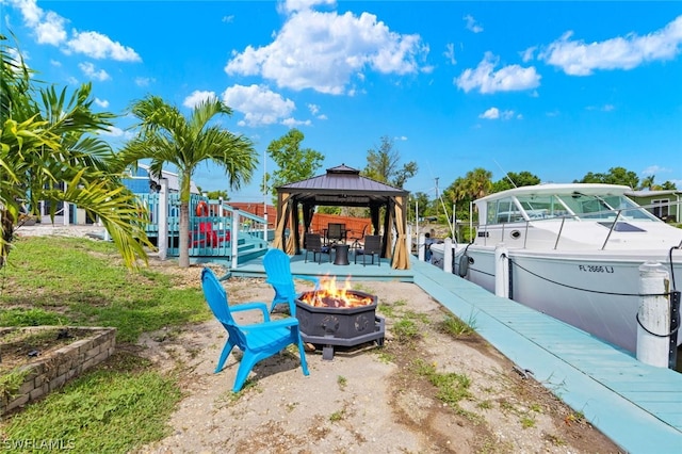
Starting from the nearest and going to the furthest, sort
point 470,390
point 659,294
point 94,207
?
point 94,207, point 470,390, point 659,294

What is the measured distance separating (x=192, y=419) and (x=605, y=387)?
11.4ft

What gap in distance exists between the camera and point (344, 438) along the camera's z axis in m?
2.28

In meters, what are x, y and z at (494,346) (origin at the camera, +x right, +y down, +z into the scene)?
(1.79, 1.40, 3.98)

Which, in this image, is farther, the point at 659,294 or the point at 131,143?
the point at 131,143

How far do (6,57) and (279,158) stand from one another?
77.6ft

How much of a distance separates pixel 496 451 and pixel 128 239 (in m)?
2.86

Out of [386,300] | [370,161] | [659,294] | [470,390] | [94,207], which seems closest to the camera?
[94,207]

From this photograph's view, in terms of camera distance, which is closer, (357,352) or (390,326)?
(357,352)

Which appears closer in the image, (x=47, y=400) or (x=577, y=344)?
(x=47, y=400)

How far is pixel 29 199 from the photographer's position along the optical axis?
8.11 ft

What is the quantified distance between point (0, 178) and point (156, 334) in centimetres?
262

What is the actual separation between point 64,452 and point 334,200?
11.2m

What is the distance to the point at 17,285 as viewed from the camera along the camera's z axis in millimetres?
5430

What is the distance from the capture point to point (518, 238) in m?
8.04

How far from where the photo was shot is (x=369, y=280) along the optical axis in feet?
27.8

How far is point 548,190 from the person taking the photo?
26.1 feet

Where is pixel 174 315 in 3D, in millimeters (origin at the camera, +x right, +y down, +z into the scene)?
(-2354, 1256, 4824)

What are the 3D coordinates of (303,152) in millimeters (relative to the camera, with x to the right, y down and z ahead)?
(-2837, -5554, 25625)

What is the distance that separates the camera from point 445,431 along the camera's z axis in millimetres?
2383

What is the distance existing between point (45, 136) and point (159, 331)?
281cm

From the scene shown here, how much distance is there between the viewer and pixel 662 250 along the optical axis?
440 cm

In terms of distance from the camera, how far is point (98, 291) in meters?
5.64
